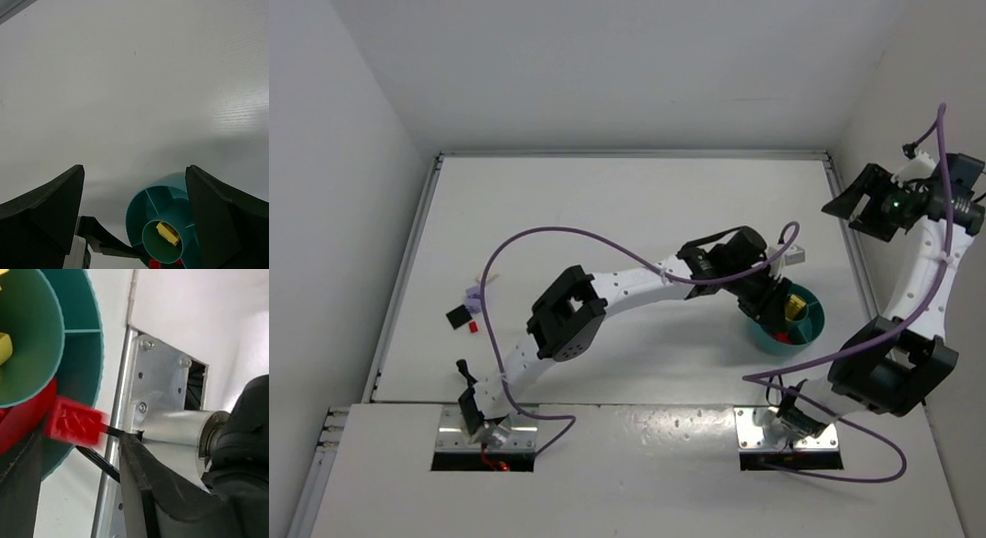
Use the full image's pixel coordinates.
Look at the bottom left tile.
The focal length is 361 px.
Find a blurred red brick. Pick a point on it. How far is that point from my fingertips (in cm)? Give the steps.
Where the fingertips would meet: at (79, 440), depth ≈ 14.9 cm
Blurred red brick: at (78, 422), depth ≈ 16.5 cm
Ahead = object depth - fingertip depth = 16.5 - 14.9 = 1.6 cm
Right of the fingertips ≈ -0.1 cm
Down from the fingertips ≈ -0.6 cm
Total distance = √(ahead² + right² + down²) = √(1.6² + (-0.1)² + (-0.6)²) = 1.7 cm
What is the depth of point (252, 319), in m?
0.483
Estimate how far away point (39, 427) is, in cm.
20.1
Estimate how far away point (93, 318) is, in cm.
19.5
